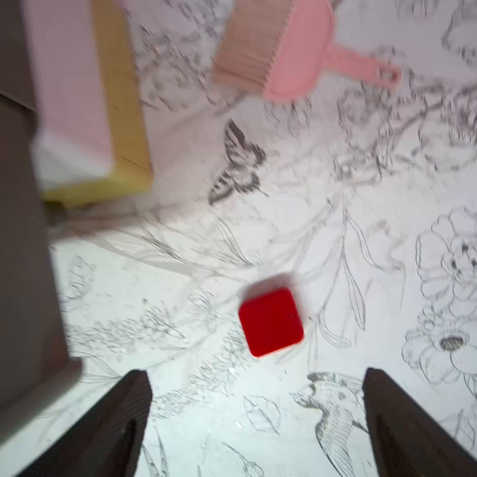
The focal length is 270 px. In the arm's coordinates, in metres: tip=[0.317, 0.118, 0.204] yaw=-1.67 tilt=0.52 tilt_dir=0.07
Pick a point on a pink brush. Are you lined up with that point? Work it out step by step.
Pink brush: pixel (276, 50)
Spot straight below the gripper: (274, 296)
Gap right in the picture: about 0.003 m
Gap up in the picture: about 0.244 m
Picture right, in the arm's axes = (cos(yaw), sin(yaw)) = (cos(-1.67), sin(-1.67)) = (-0.099, -0.995)
Picture up, in the arm's axes = (-sin(yaw), cos(yaw)) = (0.995, -0.099)
Move = gap right * picture right + gap up * picture up = 0.003 * (-0.099, -0.995) + 0.244 * (0.995, -0.099) = (0.242, -0.027) m
Target = tip + move = (0.317, 0.118) + (0.242, -0.027) = (0.559, 0.091) m
Distance to move = sqrt(0.242^2 + (-0.027)^2) = 0.244 m
Lined up (within 0.02 m)? 0.244 >= 0.02, so no
